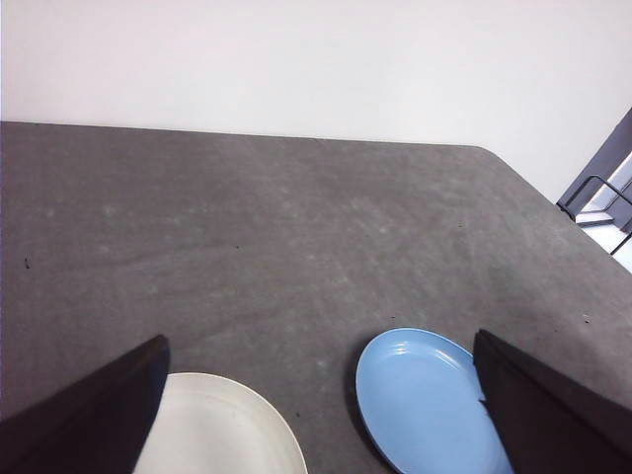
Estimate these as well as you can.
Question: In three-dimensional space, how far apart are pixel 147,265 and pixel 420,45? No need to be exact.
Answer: 0.68m

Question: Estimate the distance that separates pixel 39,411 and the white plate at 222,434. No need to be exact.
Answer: 0.37m

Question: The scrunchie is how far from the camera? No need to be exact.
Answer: I don't see the scrunchie anywhere in the frame.

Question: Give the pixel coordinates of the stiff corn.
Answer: No stiff corn in view, so I can't say.

